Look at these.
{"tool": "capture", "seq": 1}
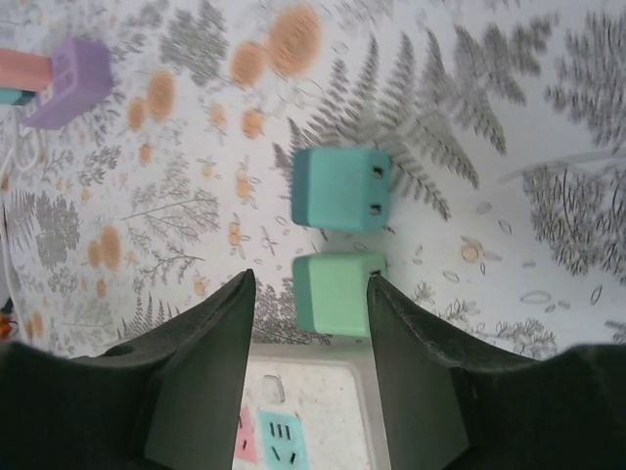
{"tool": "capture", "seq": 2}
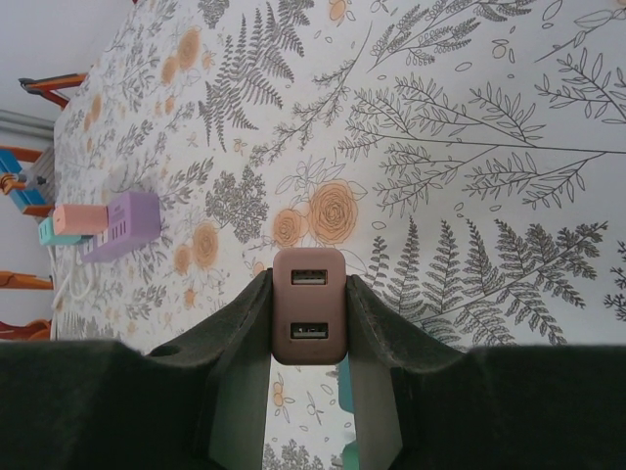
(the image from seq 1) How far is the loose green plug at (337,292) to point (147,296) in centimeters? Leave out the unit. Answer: 24.1
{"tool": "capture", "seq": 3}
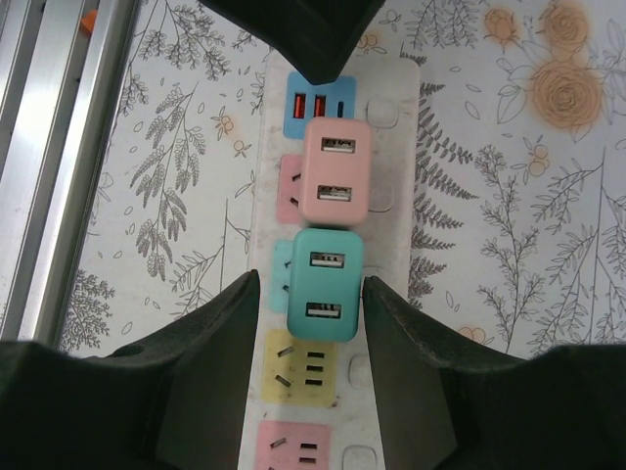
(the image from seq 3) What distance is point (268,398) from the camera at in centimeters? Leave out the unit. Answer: 17.8
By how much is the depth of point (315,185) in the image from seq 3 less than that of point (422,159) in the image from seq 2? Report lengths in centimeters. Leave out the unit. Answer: 6.0
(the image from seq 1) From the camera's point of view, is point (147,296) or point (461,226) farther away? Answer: point (147,296)
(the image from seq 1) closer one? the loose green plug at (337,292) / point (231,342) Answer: point (231,342)
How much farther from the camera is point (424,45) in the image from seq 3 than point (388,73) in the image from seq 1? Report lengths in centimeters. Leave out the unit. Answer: 3.1
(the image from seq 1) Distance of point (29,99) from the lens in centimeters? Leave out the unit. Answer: 41.7
